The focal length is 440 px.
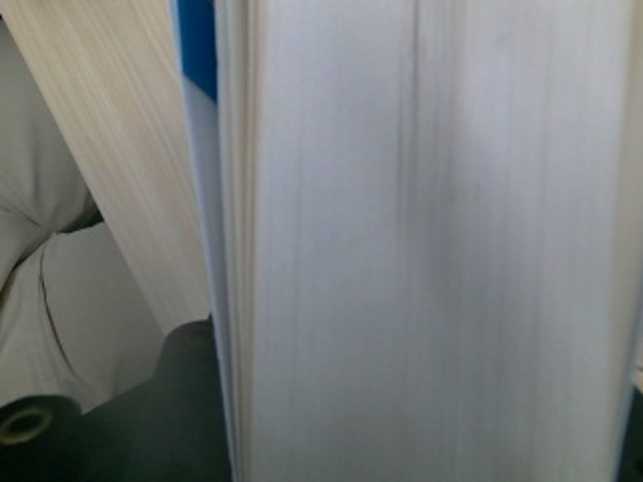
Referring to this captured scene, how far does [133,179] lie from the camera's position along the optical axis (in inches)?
11.13

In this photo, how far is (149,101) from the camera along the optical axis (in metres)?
0.28

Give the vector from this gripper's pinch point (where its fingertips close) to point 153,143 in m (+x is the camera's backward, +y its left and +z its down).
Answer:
(-0.171, 0.117, -0.070)

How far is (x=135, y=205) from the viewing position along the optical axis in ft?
0.92

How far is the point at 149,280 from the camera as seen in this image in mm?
279

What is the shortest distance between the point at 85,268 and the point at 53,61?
16.0cm

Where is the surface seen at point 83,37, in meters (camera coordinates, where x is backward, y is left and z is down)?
(-0.288, 0.159, -0.137)

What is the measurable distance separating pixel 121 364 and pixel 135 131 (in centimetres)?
18.0

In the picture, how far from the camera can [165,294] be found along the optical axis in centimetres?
27.9

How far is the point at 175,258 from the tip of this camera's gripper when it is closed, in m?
0.20

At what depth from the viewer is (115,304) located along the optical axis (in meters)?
0.34

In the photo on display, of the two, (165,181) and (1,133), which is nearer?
(165,181)

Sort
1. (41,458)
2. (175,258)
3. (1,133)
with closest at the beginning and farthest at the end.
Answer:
(41,458) < (175,258) < (1,133)

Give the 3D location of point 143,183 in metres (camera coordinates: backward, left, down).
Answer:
(-0.283, 0.116, -0.037)

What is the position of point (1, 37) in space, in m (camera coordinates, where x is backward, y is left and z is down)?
(-0.373, 0.280, -0.178)

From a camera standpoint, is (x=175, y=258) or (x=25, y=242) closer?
(x=175, y=258)

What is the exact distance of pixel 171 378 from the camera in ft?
0.22

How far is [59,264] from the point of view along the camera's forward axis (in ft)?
1.17

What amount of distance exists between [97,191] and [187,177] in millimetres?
60

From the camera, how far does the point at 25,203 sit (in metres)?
0.37

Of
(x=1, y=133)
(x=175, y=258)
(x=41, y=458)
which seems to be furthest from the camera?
(x=1, y=133)

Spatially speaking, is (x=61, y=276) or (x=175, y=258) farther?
(x=61, y=276)

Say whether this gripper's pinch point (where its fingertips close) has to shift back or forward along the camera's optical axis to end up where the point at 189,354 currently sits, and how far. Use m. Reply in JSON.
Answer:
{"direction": "back", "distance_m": 0.038}

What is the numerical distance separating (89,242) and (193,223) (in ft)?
0.51

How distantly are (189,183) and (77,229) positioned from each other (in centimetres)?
20.9

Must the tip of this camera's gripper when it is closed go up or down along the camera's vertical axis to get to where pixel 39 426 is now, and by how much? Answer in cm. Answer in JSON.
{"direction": "down", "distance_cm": 1.9}

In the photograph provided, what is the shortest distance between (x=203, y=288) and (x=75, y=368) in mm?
143
